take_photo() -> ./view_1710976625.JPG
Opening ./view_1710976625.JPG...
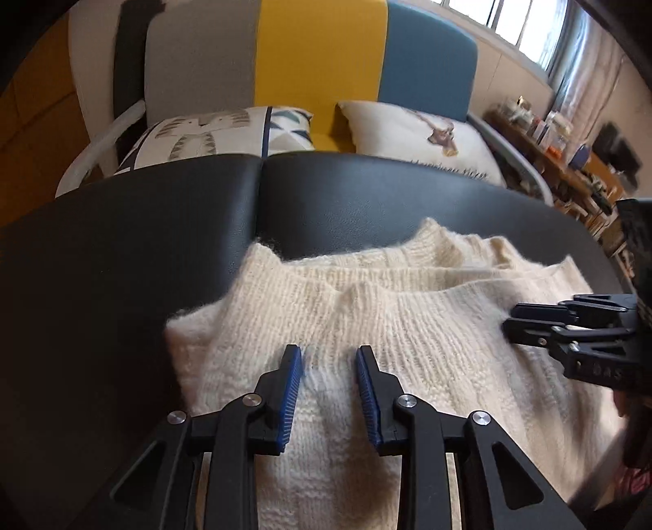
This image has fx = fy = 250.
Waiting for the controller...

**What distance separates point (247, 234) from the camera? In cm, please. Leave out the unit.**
20.3

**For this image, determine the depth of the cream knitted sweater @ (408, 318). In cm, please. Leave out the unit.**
14.3

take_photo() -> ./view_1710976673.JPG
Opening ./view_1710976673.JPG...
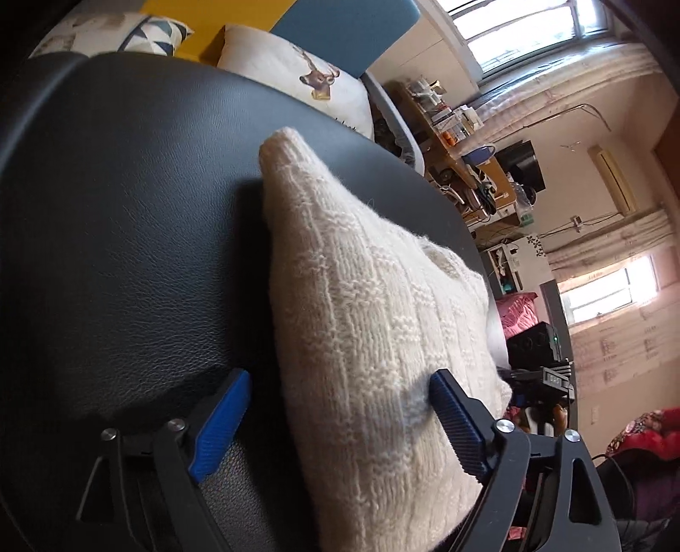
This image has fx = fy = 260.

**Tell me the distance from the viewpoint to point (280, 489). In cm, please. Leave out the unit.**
11.7

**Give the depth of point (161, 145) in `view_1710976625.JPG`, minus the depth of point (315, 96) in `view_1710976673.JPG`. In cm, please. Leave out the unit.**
-8.0

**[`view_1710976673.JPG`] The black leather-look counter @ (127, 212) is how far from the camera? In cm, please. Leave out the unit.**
10.5

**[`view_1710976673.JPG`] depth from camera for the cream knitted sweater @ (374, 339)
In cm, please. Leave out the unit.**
11.2

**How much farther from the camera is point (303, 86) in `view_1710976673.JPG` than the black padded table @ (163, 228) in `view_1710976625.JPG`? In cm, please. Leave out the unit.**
26.5

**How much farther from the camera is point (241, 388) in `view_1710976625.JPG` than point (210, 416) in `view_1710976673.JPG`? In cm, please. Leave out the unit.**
2.9

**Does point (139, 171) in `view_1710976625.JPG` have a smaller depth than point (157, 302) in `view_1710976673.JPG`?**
nope

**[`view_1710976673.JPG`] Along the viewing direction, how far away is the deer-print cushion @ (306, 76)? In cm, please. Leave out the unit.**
45.4

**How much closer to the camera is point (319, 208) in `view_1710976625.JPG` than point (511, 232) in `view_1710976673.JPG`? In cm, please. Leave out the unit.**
209.5

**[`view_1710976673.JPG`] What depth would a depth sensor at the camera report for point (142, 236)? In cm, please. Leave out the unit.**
10.9

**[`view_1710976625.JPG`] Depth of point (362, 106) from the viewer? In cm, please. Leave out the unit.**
56.4

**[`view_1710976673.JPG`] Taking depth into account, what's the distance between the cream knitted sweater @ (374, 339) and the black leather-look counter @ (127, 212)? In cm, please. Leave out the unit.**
14.8

